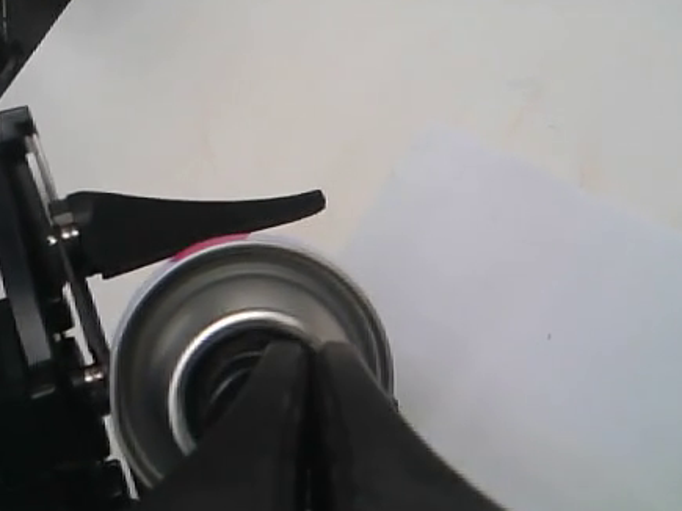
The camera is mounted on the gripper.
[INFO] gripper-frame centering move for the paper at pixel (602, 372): 0.100 m to the right, 0.062 m down
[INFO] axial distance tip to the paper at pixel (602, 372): 0.122 m
